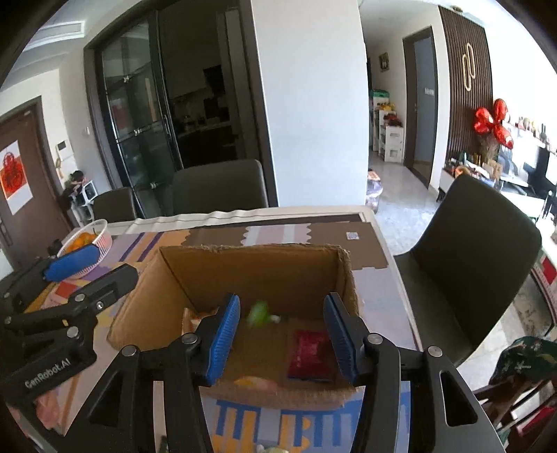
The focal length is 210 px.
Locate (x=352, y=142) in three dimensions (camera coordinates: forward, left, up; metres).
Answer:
(1.146, -0.425, 0.587)

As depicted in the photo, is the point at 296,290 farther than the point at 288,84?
No

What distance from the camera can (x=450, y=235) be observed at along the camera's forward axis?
1.652ft

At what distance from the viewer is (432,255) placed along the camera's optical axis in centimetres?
58.0

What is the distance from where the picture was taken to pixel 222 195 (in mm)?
717

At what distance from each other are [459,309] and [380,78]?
4335mm

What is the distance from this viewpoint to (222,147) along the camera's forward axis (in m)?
3.140

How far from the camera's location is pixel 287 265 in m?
0.240

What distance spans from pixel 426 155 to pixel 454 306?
2.893 m

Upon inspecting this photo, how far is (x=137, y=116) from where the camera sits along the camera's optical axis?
1231 millimetres

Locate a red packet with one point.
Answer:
[310,355]

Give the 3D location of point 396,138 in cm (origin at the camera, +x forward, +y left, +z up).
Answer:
(274.2, -179.2, 158.2)

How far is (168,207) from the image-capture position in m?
1.790

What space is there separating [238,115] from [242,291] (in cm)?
142.3

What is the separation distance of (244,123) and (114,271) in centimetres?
147.8

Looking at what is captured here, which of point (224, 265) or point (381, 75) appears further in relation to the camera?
point (381, 75)

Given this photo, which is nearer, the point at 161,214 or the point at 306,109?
the point at 306,109

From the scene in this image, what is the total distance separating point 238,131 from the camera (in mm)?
1414
